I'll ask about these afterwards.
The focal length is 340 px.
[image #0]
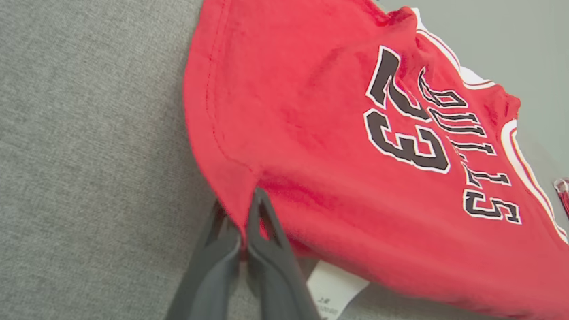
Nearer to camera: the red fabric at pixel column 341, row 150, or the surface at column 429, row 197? The red fabric at pixel column 341, row 150
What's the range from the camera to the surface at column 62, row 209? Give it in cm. 11.7 cm
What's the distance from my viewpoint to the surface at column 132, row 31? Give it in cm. 16.5 cm
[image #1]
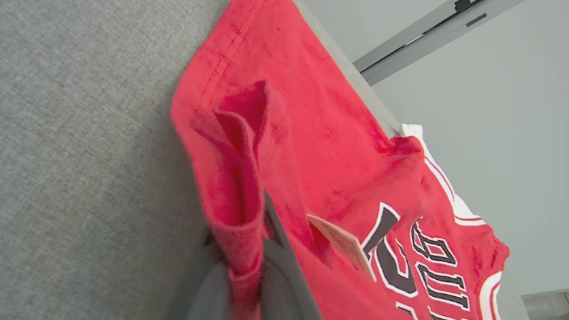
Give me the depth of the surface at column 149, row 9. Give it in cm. 16.0 cm
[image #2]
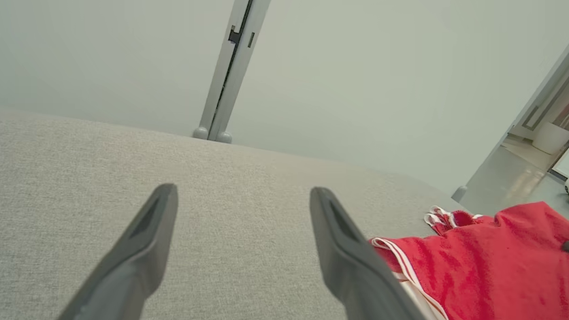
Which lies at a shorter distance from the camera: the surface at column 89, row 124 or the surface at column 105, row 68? The surface at column 89, row 124
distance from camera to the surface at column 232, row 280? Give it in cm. 27.0 cm
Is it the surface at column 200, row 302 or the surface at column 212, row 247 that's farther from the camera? The surface at column 212, row 247
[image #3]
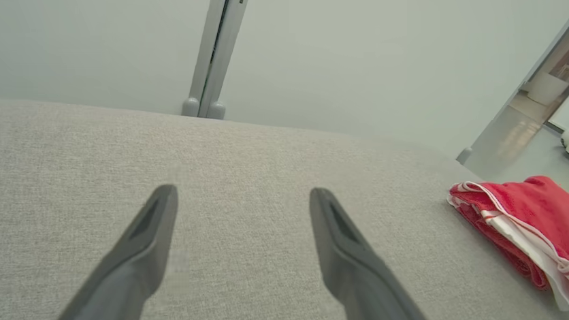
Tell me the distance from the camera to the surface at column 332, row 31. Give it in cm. 82.4 cm
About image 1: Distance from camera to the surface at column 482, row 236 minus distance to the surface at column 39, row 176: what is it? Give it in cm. 30.3 cm
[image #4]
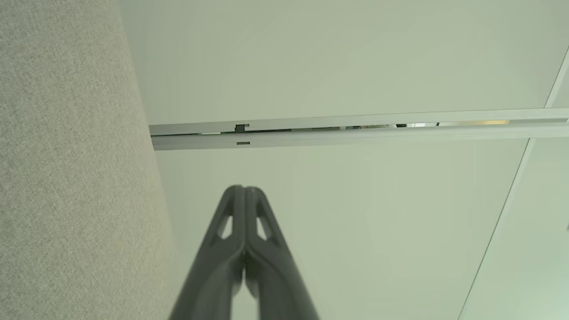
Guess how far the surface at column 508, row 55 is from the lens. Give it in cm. 80.4 cm
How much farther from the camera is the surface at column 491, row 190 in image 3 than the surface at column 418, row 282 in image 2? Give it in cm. 9.4 cm
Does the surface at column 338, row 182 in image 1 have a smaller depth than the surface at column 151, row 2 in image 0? No
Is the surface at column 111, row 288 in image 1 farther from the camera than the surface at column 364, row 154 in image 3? No
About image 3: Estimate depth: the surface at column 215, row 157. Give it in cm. 35.9 cm
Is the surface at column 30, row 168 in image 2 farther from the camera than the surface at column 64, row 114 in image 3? No
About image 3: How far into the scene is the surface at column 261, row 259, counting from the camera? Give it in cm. 26.0 cm
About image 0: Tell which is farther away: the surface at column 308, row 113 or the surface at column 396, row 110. The surface at column 396, row 110
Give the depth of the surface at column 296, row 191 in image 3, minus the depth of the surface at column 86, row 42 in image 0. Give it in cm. 21.1 cm
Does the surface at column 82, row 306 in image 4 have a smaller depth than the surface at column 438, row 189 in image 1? Yes
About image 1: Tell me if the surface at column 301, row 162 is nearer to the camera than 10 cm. No
